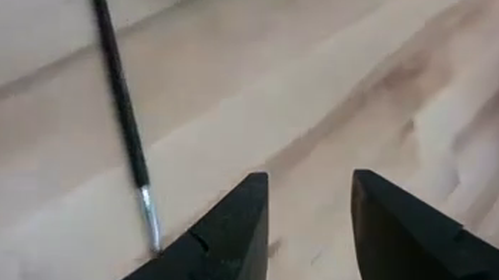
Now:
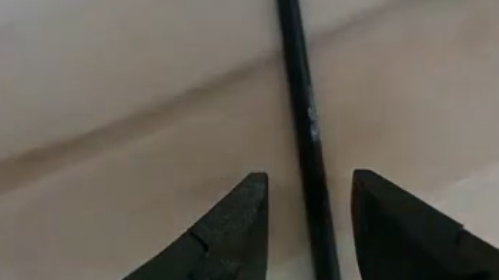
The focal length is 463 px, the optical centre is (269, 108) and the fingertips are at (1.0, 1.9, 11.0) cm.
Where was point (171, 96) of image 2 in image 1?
[35, 68]
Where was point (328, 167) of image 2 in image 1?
[136, 110]
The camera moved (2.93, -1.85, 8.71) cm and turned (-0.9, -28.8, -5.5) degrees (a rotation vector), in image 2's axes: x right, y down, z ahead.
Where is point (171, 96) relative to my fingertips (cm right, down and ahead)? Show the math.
Same point in image 1: (35, 68)
Lens distortion: small
Without the rotation = (35, 68) rotated by (0.9, 28.8, 5.5) degrees = (289, 56)
Shift in x = 289 - 171 = 118 px
Pixels from centre = 289 - 269 = 20 px
Depth = (focal length * move right - pixels from centre * move ahead) / shift = (463 * 2.93 - 20 * 8.71) / 118 = (1356.59 - 174.2) / 118 = 1182.39 / 118 = 10.0 cm
Right of the camera = (x - centre x) * depth / focal length = (171 - 269) * 10.0 / 463 = -2.1 cm
Down from the camera = (y - centre y) * depth / focal length = (96 - 108) * 10.0 / 463 = -0.3 cm
From the fingertips = (right, down, depth) - fingertips = (-2.1, -0.3, 10.0) - (1.0, 1.9, 11.0) = (-3.1, -2.2, -1.0) cm
Would closing now pinch that exact spot? no
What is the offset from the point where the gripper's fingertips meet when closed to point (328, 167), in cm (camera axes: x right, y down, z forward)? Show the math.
Same point in image 1: (136, 110)
Lens distortion: small
Without the rotation = (136, 110) rotated by (0.9, 28.8, 5.5) degrees = (374, 101)
Shift in y = 101 - 167 = -66 px
Pixels from centre = 101 - 108 = -7 px
Depth = (focal length * move down - pixels from centre * move ahead) / shift = (463 * (-1.85) - (-7) * 8.71) / (-66) = (-856.55 - (-60.97)) / (-66) = -795.58 / (-66) = 12.1 cm
Right of the camera = (x - centre x) * depth / focal length = (328 - 269) * 12.1 / 463 = 1.5 cm
Down from the camera = (y - centre y) * depth / focal length = (167 - 108) * 12.1 / 463 = 1.5 cm
From the fingertips = (right, down, depth) - fingertips = (1.5, 1.5, 12.1) - (1.0, 1.9, 11.0) = (0.5, -0.4, 1.1) cm
Would closing now pinch that exact spot? maybe
